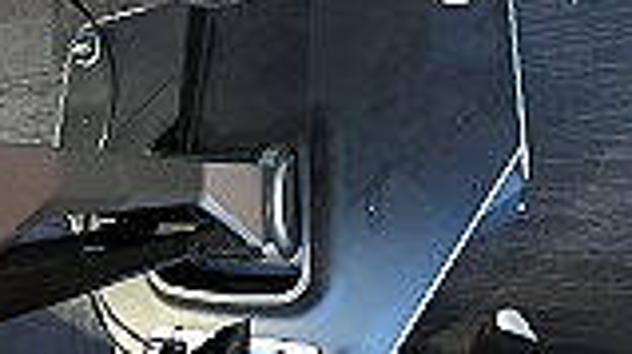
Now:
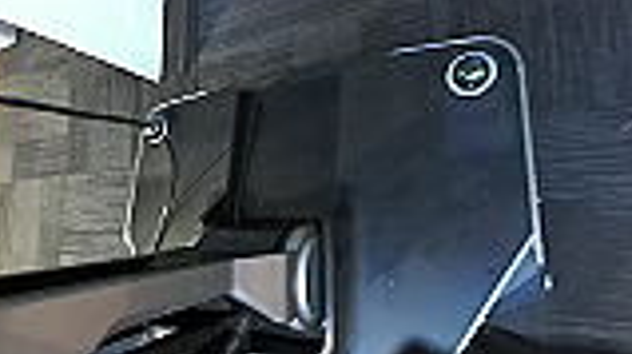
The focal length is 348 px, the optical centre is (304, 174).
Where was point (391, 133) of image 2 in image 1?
[371, 47]
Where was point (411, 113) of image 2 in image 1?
[393, 25]
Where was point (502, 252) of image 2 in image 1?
[490, 166]
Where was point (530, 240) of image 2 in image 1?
[518, 152]
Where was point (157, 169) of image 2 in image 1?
[89, 95]
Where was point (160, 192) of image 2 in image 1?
[95, 124]
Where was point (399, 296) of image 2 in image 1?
[380, 221]
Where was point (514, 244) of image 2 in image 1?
[502, 157]
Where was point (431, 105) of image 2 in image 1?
[415, 16]
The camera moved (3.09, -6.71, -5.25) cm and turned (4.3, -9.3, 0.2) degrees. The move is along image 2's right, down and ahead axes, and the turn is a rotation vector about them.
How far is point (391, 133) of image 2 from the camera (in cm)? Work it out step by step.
Same point in image 1: (371, 47)
Lens distortion: small
Without the rotation = (371, 47) rotated by (-4.3, 9.3, -0.2) degrees = (429, 71)
Parallax in y = 71 - 133 = -62 px
Pixels from centre = 71 - 174 = -103 px
Depth = (focal length * move down - pixels from centre * move ahead) / parallax = (348 * (-6.71) - (-103) * (-5.25)) / (-62) = (-2335.08 - 540.75) / (-62) = -2875.83 / (-62) = 46.4 cm
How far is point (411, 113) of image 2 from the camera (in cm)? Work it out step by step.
Same point in image 1: (393, 25)
Lens distortion: small
Without the rotation = (393, 25) rotated by (-4.3, 9.3, -0.2) degrees = (452, 47)
Parallax in y = 47 - 113 = -66 px
Pixels from centre = 47 - 174 = -127 px
Depth = (focal length * move down - pixels from centre * move ahead) / parallax = (348 * (-6.71) - (-127) * (-5.25)) / (-66) = (-2335.08 - 666.75) / (-66) = -3001.83 / (-66) = 45.5 cm
